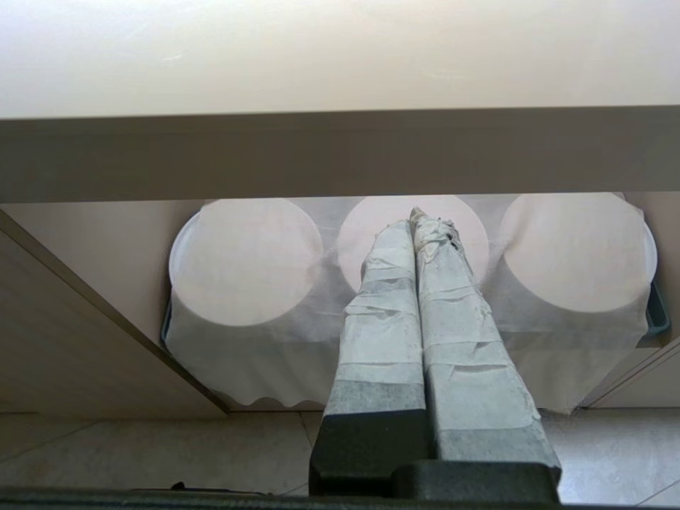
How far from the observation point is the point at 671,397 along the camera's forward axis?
91.5 cm

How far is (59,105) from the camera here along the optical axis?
314mm

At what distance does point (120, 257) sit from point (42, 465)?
758mm

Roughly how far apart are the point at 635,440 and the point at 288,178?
104.5 cm

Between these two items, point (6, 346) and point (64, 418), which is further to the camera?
point (64, 418)

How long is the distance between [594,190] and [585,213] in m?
0.39

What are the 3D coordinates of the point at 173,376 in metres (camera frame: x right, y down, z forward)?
(-0.282, 0.207, 0.793)

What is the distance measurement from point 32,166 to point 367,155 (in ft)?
0.83

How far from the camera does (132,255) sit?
2.142 feet

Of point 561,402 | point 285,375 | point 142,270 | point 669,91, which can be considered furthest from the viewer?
point 561,402

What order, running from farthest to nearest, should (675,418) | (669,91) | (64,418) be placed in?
(64,418) > (675,418) > (669,91)

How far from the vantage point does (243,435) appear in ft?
3.49

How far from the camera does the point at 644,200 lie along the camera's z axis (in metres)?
0.70

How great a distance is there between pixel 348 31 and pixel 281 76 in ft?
0.23

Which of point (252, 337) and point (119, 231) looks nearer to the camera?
point (119, 231)

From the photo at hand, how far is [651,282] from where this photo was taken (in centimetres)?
66.7

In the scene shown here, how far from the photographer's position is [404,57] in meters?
0.32

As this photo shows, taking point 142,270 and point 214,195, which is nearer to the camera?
point 214,195

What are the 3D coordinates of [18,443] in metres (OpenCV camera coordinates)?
(-0.746, 0.438, 1.104)

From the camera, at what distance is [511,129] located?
0.989 feet

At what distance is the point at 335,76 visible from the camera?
0.31 meters

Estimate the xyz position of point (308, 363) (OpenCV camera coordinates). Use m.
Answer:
(-0.049, 0.174, 0.736)

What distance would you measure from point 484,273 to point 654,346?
300 mm
